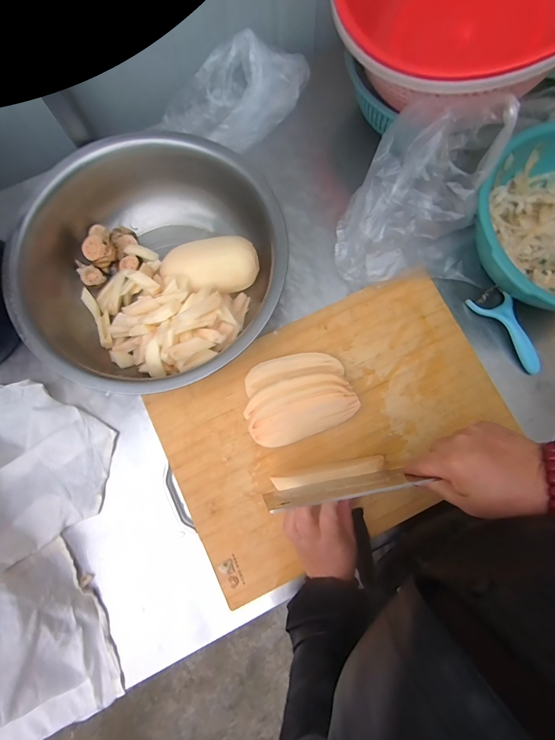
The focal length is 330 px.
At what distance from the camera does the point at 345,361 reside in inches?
19.36

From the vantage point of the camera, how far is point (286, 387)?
0.43 m

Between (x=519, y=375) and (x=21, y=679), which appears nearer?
(x=21, y=679)

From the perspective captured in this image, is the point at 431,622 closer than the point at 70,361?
Yes

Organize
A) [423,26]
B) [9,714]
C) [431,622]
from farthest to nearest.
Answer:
[423,26] > [9,714] > [431,622]

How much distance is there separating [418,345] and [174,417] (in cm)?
37.6

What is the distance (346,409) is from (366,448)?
0.07 meters

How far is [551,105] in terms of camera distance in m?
0.47

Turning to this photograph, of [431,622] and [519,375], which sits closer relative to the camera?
[431,622]

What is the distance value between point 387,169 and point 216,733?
1.66 m

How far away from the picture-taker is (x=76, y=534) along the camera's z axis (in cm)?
47.9

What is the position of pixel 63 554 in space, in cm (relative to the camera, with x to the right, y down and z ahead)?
(-30.5, 26.4, 47.1)

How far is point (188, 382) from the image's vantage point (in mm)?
404

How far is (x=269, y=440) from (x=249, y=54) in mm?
638

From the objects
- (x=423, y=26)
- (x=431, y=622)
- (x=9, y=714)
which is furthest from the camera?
(x=423, y=26)

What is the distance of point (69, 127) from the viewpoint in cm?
55.6

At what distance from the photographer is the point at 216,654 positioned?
3.705ft

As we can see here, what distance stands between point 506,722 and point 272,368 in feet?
1.22

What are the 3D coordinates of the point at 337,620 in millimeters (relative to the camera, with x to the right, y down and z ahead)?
(67, 280, 369)

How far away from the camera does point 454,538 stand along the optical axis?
338 mm

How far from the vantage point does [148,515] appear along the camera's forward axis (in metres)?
0.48

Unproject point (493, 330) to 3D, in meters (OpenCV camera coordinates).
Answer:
(0.338, -0.062, 0.515)

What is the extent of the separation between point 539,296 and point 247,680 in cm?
140.6
